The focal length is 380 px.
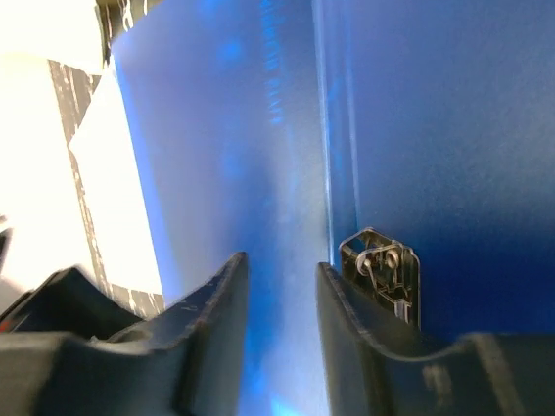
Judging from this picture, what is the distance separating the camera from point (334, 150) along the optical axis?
145mm

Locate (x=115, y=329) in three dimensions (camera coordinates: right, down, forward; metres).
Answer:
(-0.107, 0.080, 0.250)

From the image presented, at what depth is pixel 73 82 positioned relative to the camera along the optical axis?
0.487 m

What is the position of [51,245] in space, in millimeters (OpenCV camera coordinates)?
(-406, 67, 686)

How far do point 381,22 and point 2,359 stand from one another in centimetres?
12.4

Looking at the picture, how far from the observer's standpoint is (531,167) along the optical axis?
0.093 m

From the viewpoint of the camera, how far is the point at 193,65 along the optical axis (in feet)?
0.718

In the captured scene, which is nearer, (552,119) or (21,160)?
(552,119)

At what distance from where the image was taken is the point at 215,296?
10.0 cm

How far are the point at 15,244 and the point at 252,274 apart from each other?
617mm

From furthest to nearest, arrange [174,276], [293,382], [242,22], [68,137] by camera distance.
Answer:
[68,137], [174,276], [293,382], [242,22]

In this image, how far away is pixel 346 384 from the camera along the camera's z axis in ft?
0.246

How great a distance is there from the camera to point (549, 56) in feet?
0.280

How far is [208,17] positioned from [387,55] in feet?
0.374

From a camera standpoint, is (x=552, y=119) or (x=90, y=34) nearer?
(x=552, y=119)

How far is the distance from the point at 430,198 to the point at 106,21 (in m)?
0.318

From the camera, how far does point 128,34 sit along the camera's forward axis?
28.7cm
